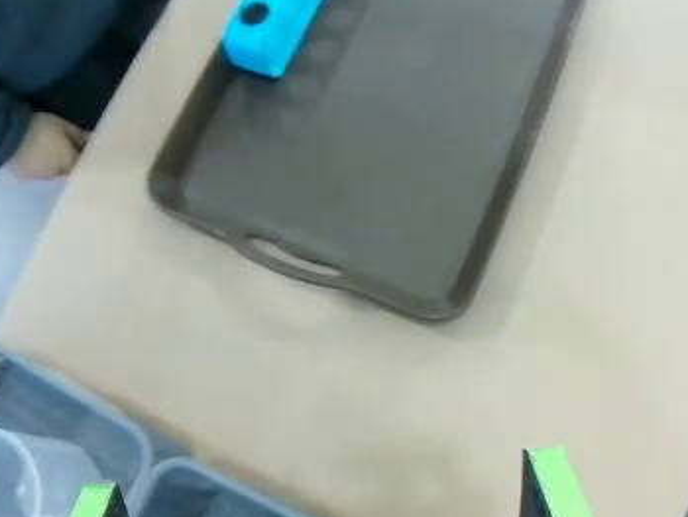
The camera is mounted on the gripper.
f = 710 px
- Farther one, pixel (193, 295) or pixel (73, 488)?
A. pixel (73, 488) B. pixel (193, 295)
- B
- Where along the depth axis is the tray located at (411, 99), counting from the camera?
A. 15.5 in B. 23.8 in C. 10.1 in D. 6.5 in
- B
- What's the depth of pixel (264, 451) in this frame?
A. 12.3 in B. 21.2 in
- B
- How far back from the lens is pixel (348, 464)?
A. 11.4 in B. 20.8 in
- B
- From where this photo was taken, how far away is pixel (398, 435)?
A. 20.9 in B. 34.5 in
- A
